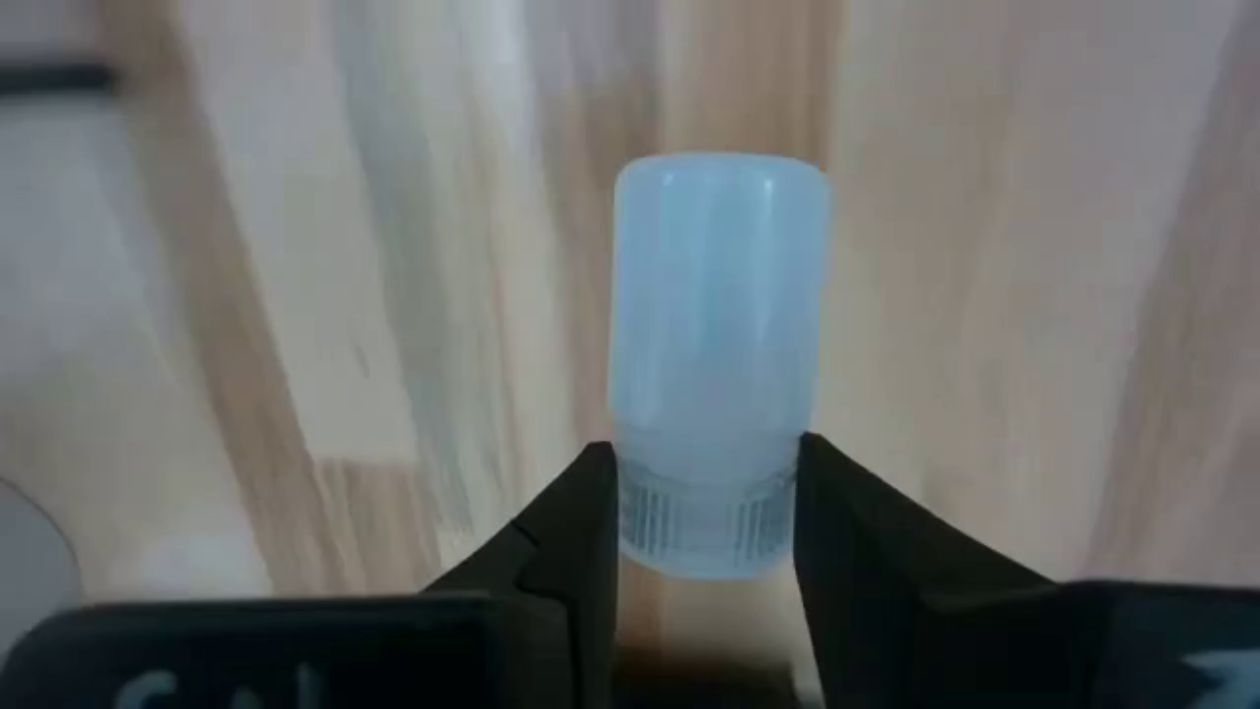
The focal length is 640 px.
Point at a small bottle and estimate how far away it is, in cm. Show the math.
Location: (723, 213)
Edges: (712, 578), (724, 155)
Size in the image = √((724 - 712)² + (578 - 155)²) = 423 px
True size ≈ 6.5 cm
Distance = focal length · true size / size in the image = 640 · 6.5 / 423 = 9.8 cm
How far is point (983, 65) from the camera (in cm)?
15.5
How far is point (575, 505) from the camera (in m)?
0.08
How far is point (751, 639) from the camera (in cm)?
25.9
